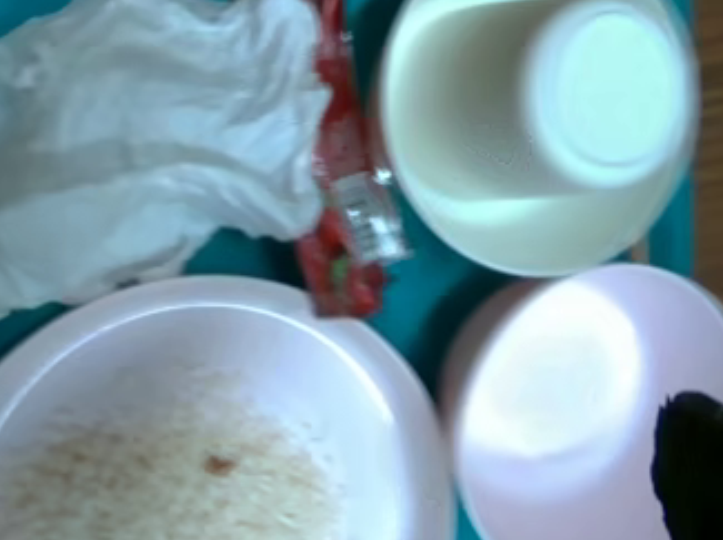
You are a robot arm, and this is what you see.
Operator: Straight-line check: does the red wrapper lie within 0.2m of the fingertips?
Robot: Yes.
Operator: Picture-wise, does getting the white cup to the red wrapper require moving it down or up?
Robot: down
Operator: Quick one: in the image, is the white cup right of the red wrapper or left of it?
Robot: right
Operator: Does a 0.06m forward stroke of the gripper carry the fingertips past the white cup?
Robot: No.
